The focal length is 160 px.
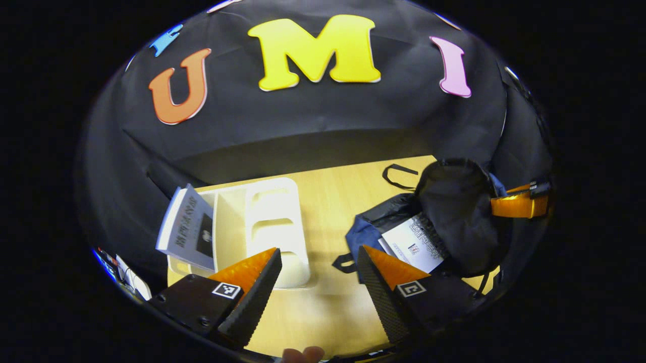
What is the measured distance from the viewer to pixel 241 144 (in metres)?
0.464

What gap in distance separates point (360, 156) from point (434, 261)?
0.454 metres

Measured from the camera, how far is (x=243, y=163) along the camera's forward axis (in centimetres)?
52.5

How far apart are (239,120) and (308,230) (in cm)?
40.7

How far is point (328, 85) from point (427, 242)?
519mm

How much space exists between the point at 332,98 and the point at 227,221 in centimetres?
45.5

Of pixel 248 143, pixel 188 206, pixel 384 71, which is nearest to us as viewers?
pixel 188 206

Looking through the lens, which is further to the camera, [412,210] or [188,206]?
[412,210]

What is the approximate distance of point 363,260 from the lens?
130 mm

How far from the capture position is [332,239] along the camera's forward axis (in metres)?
0.392

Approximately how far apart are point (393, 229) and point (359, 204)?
5.97 inches

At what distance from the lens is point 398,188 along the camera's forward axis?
508mm

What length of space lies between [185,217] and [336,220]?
375 millimetres

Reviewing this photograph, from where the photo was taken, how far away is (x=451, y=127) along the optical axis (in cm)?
43.2

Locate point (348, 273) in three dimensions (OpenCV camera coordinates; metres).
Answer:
(0.061, 0.233, 0.317)

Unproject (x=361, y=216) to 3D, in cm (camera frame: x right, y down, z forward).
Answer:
(10.1, 9.2, 39.8)

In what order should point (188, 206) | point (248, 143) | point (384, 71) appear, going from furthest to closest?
point (248, 143) → point (384, 71) → point (188, 206)

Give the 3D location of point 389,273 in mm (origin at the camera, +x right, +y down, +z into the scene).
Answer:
(47, 70, 89)

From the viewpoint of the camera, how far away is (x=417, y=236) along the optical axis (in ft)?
1.044

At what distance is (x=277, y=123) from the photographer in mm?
426

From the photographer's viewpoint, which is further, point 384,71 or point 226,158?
point 226,158

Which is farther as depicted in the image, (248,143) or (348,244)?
(248,143)

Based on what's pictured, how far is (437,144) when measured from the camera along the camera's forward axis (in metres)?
0.538
